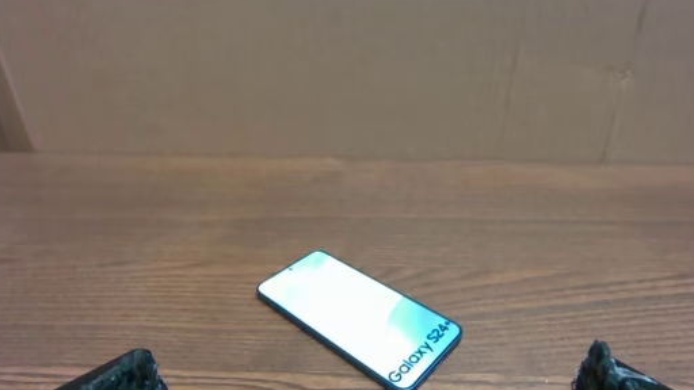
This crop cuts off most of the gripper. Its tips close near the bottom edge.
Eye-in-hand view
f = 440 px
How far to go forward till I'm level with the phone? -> 18.6 cm.
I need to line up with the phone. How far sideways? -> Right: 0.5 cm.
